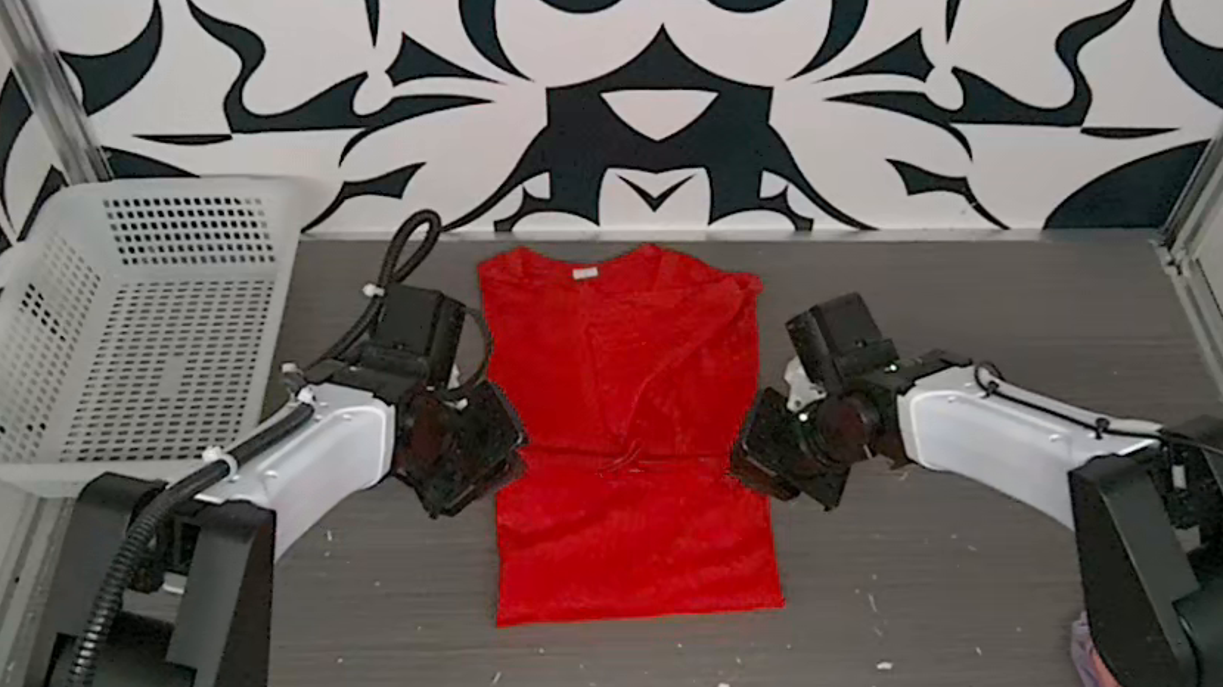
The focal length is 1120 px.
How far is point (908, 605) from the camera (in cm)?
95.9
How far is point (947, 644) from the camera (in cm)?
93.5
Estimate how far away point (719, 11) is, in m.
1.077
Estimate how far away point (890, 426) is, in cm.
75.5
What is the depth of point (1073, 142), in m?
1.187
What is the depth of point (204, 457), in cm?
55.6
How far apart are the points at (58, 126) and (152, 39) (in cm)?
14.2
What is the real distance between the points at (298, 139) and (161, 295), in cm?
22.0
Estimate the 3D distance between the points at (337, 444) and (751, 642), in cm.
44.3
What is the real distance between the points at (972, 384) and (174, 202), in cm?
82.4
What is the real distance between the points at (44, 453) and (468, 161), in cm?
50.5
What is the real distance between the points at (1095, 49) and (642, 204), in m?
0.486
